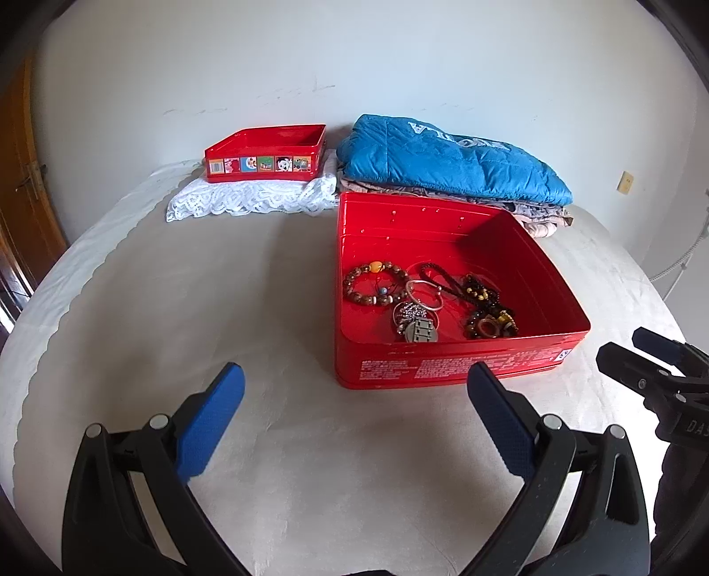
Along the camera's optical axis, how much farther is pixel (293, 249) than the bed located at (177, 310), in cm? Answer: The range offset of pixel (293, 249) beyond the bed located at (177, 310) is 8.9 centimetres.
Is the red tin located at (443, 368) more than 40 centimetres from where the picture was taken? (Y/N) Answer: N
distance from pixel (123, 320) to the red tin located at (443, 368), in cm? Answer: Taking depth into account, pixel (123, 320) and the red tin located at (443, 368) are 34.5 centimetres apart.
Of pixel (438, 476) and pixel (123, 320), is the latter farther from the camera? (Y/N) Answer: Y
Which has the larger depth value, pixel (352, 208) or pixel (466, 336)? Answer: Between pixel (352, 208) and pixel (466, 336), the greater distance from the camera belongs to pixel (352, 208).
